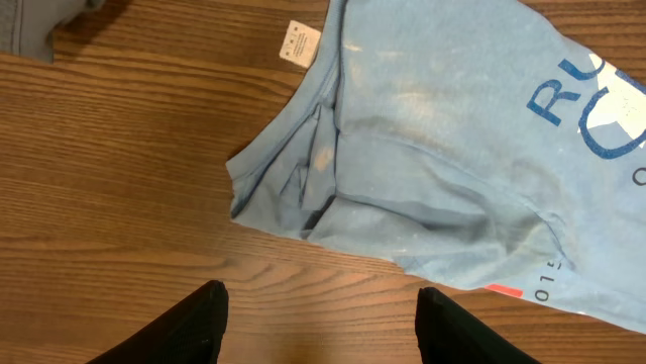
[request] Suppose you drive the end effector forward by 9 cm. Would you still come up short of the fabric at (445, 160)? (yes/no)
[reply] Yes.
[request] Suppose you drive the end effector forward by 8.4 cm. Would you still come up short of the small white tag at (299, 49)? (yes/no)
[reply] Yes.
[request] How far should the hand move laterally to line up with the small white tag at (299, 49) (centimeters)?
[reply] left by 2
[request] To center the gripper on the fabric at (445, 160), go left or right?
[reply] right
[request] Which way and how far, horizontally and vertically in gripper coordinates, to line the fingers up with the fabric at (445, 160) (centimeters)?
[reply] right by 10 / down by 3
